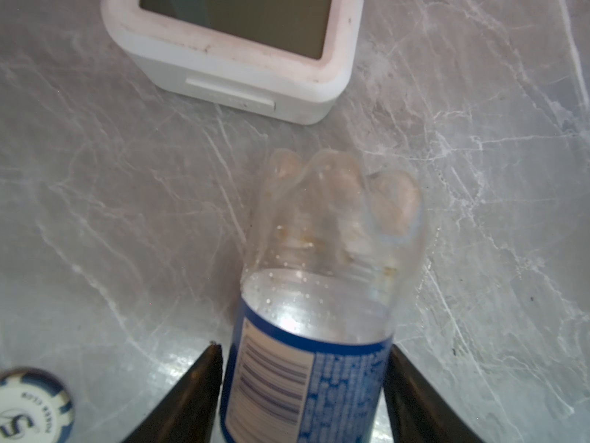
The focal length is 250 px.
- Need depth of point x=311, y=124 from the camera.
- About 11.8 cm
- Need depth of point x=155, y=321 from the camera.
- About 11.9 cm
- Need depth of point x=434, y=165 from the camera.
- About 12.9 cm
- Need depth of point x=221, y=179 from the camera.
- About 11.9 cm
